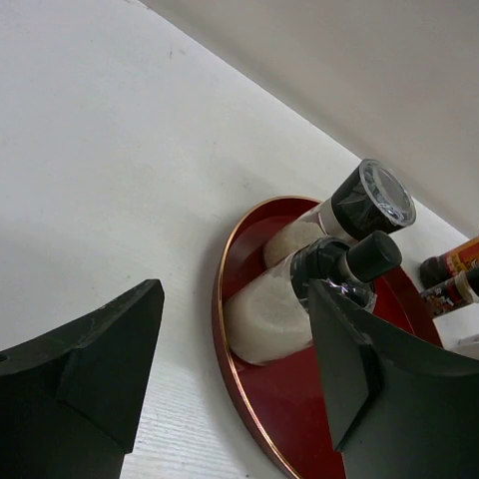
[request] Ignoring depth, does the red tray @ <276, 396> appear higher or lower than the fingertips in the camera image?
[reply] lower
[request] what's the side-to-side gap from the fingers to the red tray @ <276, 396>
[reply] 2.9 cm to the right
